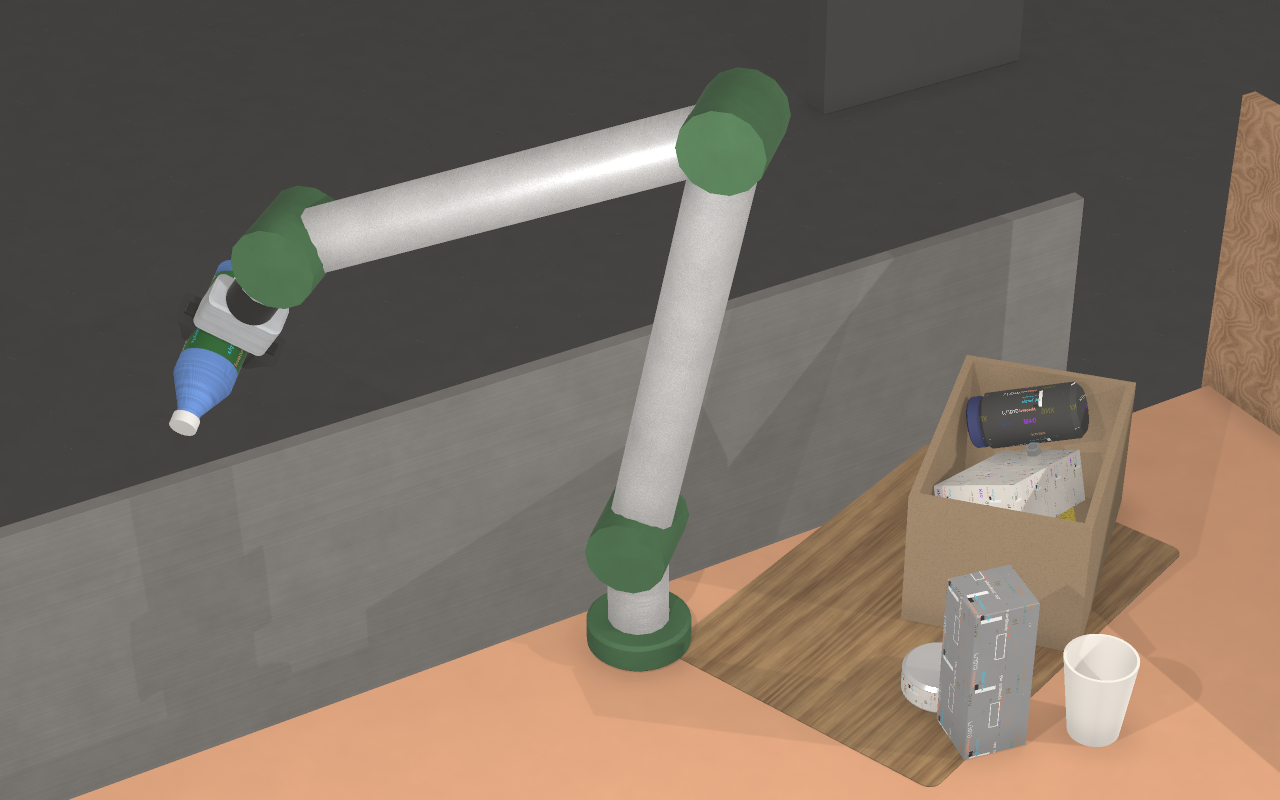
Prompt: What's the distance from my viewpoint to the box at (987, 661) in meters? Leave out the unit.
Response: 2.43

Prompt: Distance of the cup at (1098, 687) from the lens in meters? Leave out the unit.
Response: 2.45

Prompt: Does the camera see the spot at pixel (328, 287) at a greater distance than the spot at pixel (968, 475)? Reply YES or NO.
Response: YES.

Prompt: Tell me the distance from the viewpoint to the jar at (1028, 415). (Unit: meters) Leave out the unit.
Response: 2.75

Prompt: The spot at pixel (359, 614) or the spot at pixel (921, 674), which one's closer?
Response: spot at pixel (921, 674)

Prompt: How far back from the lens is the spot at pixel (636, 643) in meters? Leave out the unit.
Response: 2.60

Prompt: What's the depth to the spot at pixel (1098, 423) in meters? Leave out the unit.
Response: 2.81

